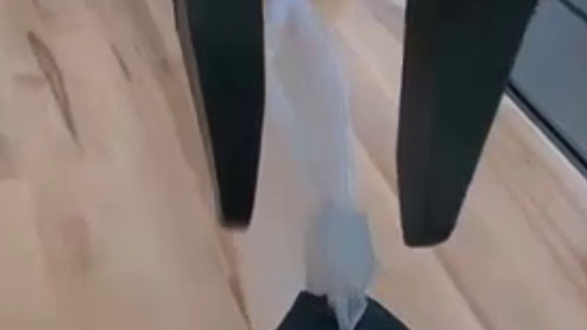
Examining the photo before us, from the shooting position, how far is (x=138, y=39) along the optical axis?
410 mm

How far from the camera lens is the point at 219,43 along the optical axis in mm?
96

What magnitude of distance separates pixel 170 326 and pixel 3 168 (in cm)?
10.7

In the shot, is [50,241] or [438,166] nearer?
[438,166]

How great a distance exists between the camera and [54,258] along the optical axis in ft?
0.87

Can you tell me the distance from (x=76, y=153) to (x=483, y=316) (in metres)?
0.20

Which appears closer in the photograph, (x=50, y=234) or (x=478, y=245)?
(x=50, y=234)

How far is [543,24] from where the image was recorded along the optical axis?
2.51 metres

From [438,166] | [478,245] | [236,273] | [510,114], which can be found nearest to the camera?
[438,166]

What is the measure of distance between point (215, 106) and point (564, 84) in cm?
225.1

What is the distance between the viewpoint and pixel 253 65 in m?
0.10

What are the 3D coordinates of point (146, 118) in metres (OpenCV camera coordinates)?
(-0.075, -0.023, 0.352)

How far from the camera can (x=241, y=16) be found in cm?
9.6

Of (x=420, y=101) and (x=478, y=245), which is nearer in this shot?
(x=420, y=101)

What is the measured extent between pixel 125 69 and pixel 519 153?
235 millimetres

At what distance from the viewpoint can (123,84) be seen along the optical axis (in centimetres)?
37.0

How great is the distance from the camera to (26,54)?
14.46 inches

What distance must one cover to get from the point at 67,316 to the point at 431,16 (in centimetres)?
18.8

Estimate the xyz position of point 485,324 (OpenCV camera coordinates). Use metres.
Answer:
(0.083, 0.070, 0.301)

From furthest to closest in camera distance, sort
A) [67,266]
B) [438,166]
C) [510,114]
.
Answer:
[510,114] → [67,266] → [438,166]

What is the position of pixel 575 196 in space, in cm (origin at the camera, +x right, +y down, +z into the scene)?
(16.1, 1.8, 40.1)

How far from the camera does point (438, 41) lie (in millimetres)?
103

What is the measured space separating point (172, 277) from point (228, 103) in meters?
0.19
